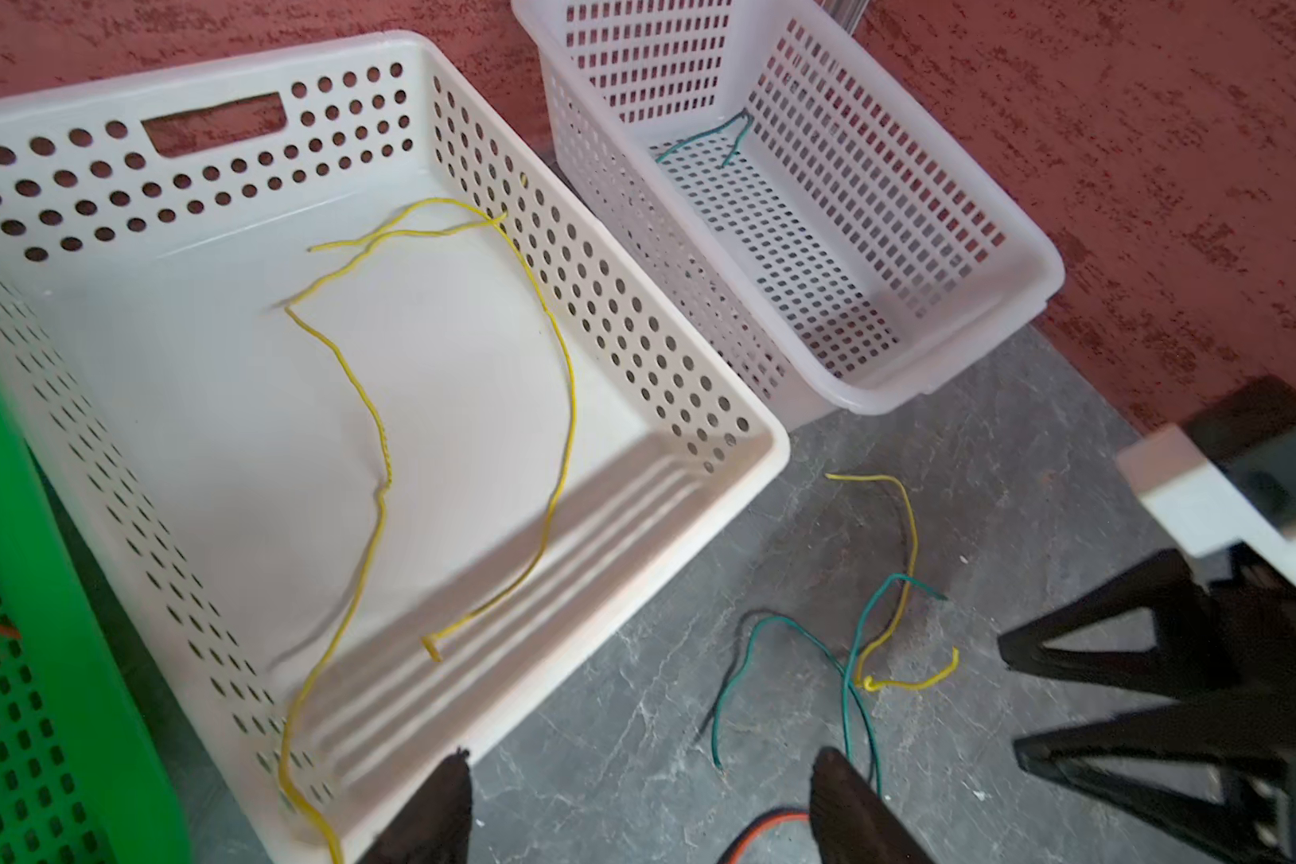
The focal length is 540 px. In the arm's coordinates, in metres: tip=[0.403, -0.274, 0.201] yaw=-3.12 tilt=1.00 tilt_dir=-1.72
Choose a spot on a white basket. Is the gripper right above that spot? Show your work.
White basket: pixel (140, 343)
Where the gripper would land: (542, 785)
Gap right in the picture ~ -0.229 m
Gap up in the picture ~ 0.194 m
Picture right, in the arm's axes = (cos(yaw), sin(yaw)) = (cos(-3.12), sin(-3.12)) = (-1.000, -0.022)
Picture up, in the arm's axes = (-sin(yaw), cos(yaw)) = (0.022, -1.000)
Move = gap right * picture right + gap up * picture up = -0.229 * (-1.000, -0.022) + 0.194 * (0.022, -1.000) = (0.233, -0.189) m
Target = tip + move = (0.403, -0.274) + (0.233, -0.189) = (0.636, -0.463) m
Length of the move = sqrt(0.233**2 + (-0.189)**2) = 0.300 m
Lined up (within 0.02 m)? 0.300 >= 0.02, so no
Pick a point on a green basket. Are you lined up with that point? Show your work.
Green basket: pixel (34, 823)
Where the gripper would land: (542, 785)
Gap right in the picture ~ -0.188 m
Gap up in the picture ~ -0.012 m
Picture right, in the arm's axes = (cos(yaw), sin(yaw)) = (cos(-3.12), sin(-3.12)) = (-1.000, -0.022)
Picture up, in the arm's axes = (-sin(yaw), cos(yaw)) = (0.022, -1.000)
Move = gap right * picture right + gap up * picture up = -0.188 * (-1.000, -0.022) + (-0.012) * (0.022, -1.000) = (0.188, 0.016) m
Target = tip + move = (0.403, -0.274) + (0.188, 0.016) = (0.591, -0.258) m
Length of the move = sqrt(0.188**2 + 0.016**2) = 0.189 m
Lined up (within 0.02 m)? 0.189 >= 0.02, so no
